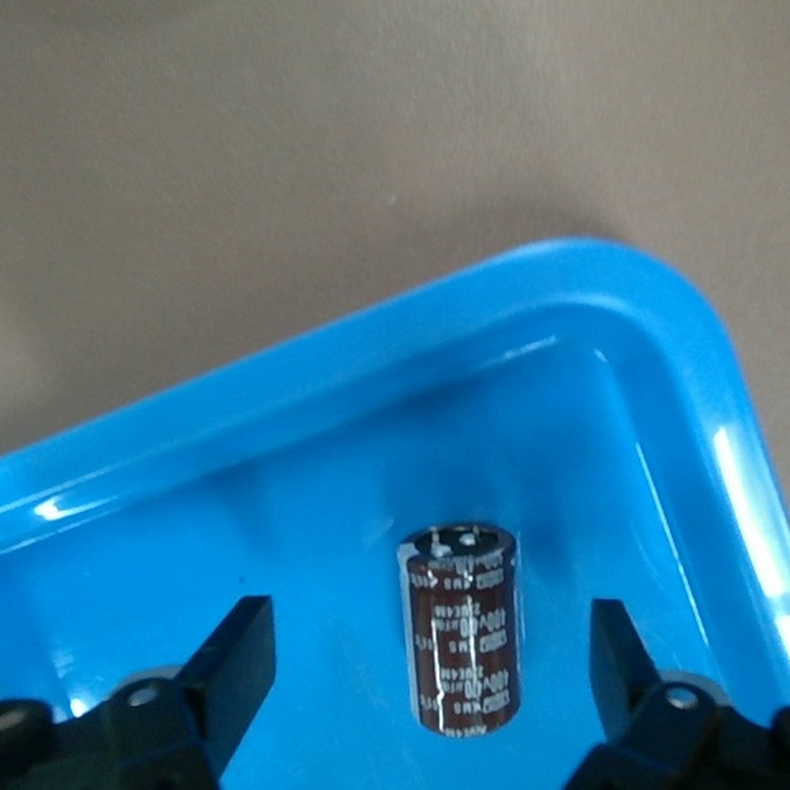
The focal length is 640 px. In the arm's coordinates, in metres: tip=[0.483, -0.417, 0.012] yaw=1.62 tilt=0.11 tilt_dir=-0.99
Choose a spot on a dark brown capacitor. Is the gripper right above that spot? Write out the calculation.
Dark brown capacitor: at (463, 626)
Going straight down, the gripper lands at: (431, 643)
Error right in the image: about 0.009 m
Error up in the image: about 0.010 m
Image right, in the arm's axes = (cos(yaw), sin(yaw)) = (cos(1.62), sin(1.62)) = (-0.049, 0.999)
Image up, in the arm's axes = (-sin(yaw), cos(yaw)) = (-0.999, -0.049)
Move = error right * image right + error up * image up = 0.009 * (-0.049, 0.999) + 0.010 * (-0.999, -0.049) = (-0.010, 0.009) m
Goal = tip + move = (0.483, -0.417) + (-0.010, 0.009) = (0.473, -0.408) m
Distance to move = sqrt((-0.010)^2 + 0.009^2) = 0.013 m
Lined up (within 0.02 m)? 0.013 < 0.02, so yes
